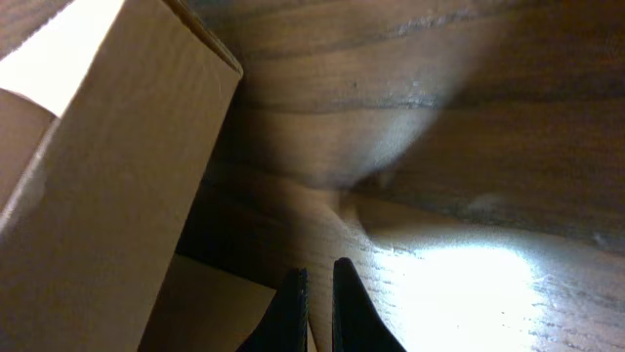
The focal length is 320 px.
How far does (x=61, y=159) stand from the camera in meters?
0.06

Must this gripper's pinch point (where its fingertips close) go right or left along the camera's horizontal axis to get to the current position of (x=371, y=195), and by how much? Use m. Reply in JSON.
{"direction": "right", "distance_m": 0.019}

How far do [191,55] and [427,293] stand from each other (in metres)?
0.10

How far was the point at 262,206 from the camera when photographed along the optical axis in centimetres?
13.1

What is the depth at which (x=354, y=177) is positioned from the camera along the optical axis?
0.10 m

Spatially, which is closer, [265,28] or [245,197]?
[265,28]

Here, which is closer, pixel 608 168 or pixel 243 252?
pixel 608 168

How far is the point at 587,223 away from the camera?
2.64 inches

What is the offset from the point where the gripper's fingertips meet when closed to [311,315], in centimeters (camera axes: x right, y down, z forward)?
(0.1, 2.8, 4.7)

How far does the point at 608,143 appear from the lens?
0.06m

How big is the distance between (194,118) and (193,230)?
0.344 ft

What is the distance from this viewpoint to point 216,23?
10.4 cm

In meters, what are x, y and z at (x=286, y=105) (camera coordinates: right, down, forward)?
(-0.007, -0.022, 0.101)

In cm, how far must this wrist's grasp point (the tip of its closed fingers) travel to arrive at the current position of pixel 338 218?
2.6

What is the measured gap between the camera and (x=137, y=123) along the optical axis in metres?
0.07

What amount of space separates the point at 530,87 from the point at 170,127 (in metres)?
0.08

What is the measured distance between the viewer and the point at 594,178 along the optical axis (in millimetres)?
63

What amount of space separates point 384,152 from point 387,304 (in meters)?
0.06

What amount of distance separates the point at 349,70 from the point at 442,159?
0.03 metres

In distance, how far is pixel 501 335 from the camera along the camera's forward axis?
91mm

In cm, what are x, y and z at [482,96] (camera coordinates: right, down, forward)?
(3.8, -1.7, 6.9)

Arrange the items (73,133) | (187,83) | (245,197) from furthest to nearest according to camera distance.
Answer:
(245,197) > (187,83) > (73,133)

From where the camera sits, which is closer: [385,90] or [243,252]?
[385,90]

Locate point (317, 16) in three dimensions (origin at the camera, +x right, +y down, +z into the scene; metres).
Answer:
(0.002, -0.042, 0.083)

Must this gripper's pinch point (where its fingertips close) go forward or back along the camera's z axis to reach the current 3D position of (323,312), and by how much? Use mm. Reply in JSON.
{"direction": "forward", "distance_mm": 42}

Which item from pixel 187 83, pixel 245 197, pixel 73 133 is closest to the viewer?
pixel 73 133

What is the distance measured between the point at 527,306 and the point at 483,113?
0.05 m
